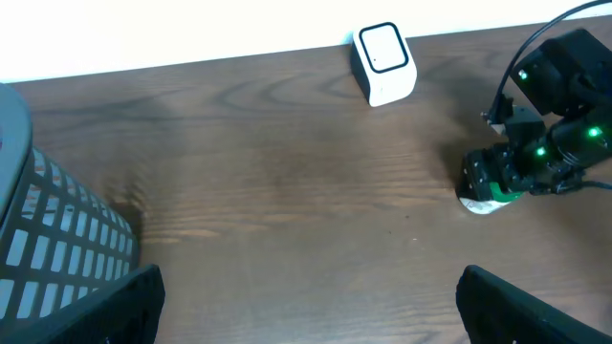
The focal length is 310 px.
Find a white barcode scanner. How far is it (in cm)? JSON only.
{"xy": [383, 66], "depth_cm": 52.4}
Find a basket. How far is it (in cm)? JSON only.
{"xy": [69, 247], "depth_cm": 28.8}
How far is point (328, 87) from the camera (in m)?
0.589
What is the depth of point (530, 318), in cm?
6.8
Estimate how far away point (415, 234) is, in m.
0.477
